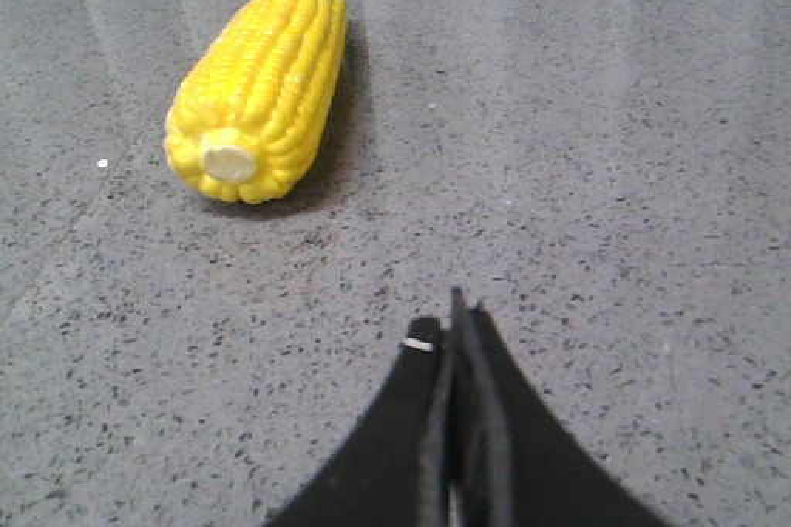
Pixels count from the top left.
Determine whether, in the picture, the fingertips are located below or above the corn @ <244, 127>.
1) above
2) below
2
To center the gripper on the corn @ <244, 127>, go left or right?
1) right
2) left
2
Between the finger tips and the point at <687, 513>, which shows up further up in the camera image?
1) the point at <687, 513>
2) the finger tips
2
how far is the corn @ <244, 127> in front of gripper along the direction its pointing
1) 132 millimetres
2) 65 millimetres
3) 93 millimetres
1
